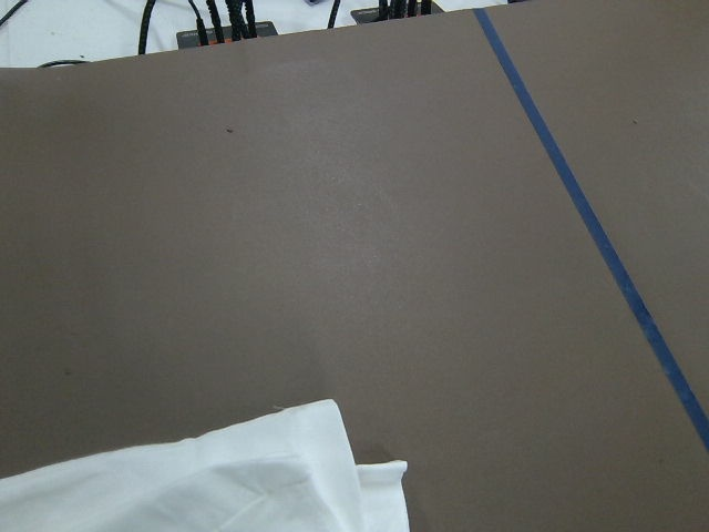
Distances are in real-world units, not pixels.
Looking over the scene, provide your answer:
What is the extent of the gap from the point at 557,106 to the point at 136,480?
36.3 centimetres

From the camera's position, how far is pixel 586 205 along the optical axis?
1.130 feet

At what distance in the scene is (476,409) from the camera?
0.279 meters

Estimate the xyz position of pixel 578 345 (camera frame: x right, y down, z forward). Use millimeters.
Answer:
(131, 48, 301)

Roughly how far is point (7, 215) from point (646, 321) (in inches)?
15.22

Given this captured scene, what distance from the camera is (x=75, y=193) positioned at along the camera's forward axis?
0.309 m

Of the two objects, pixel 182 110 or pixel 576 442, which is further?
pixel 182 110

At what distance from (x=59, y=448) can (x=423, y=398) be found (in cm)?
18.5

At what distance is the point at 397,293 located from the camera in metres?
0.303

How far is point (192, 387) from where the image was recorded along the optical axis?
0.269m

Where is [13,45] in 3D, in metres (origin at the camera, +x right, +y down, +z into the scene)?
(-0.326, -0.208, 0.485)

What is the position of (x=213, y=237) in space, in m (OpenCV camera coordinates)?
(-0.085, -0.016, 0.306)

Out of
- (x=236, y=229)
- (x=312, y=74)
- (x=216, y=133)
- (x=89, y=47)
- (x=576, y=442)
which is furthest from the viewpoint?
(x=89, y=47)

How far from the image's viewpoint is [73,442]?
25.2 centimetres

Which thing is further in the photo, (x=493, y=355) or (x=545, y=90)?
(x=545, y=90)

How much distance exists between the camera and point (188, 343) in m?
0.279

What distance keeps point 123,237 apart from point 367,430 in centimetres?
17.8

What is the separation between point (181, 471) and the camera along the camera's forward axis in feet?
0.822

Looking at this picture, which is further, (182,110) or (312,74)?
(312,74)

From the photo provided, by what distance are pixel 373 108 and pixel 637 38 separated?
24.1 cm

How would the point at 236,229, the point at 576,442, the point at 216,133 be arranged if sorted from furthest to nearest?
the point at 216,133 → the point at 236,229 → the point at 576,442

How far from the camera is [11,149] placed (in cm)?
31.7

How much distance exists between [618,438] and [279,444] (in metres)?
0.184
